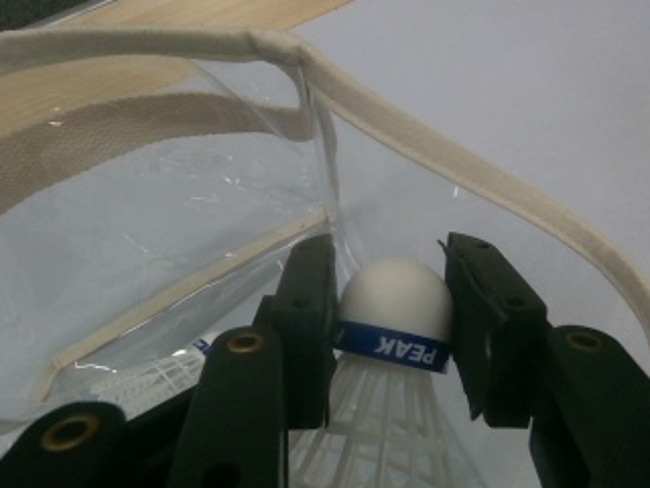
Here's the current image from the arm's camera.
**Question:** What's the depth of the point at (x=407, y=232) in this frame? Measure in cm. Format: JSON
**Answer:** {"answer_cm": 32.6}

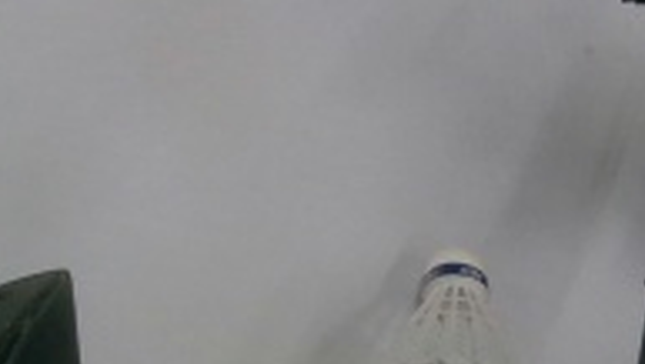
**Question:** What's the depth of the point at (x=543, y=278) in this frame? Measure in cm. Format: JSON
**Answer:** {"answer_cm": 32.5}

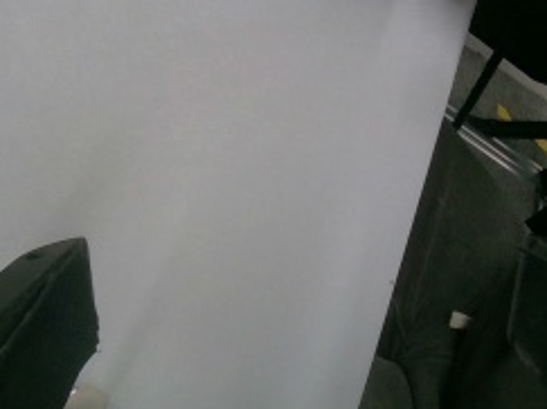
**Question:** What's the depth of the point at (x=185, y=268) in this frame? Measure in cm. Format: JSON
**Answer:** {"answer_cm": 21.9}

